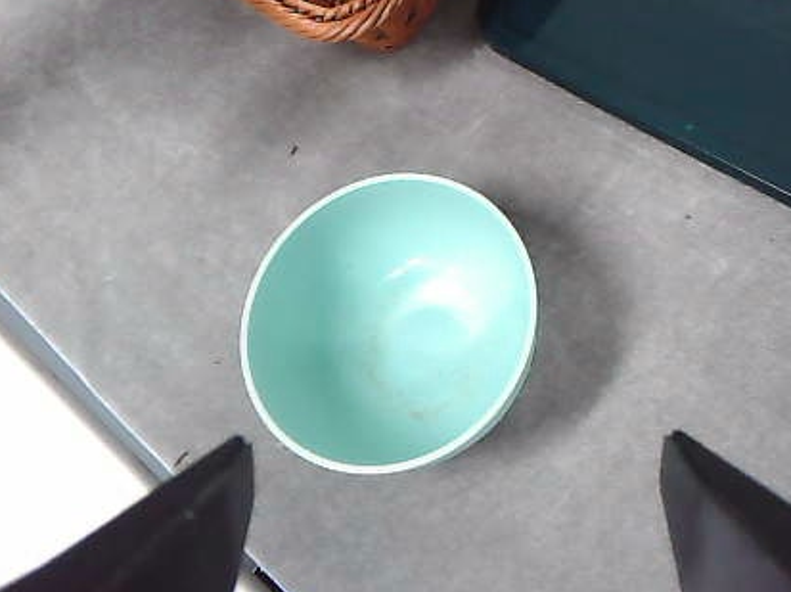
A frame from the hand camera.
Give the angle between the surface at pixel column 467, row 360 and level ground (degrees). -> 9
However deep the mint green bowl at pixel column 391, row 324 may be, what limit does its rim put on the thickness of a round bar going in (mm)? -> 111
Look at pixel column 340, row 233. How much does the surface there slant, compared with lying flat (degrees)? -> 77
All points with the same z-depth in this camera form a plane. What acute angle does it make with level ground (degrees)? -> 28
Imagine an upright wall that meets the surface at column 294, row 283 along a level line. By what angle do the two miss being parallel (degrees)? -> 12
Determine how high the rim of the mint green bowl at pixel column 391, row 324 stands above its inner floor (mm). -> 57
